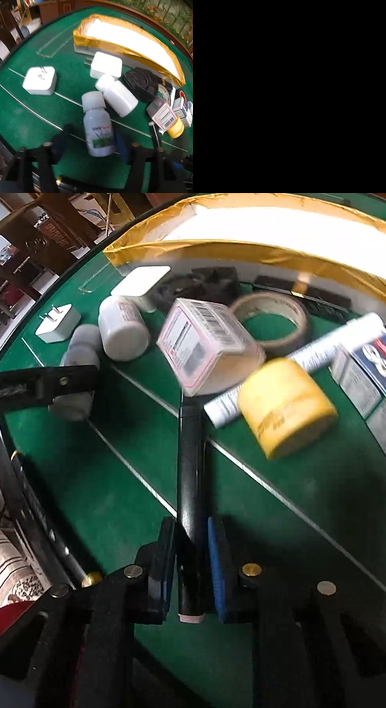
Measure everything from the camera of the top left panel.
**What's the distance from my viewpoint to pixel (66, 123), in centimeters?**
12.5 cm

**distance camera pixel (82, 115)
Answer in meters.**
0.133 m

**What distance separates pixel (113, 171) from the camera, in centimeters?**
10.6 cm

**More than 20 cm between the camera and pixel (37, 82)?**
nope

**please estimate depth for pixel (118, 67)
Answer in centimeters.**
14.9 cm

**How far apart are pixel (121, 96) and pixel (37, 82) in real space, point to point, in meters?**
0.122 m

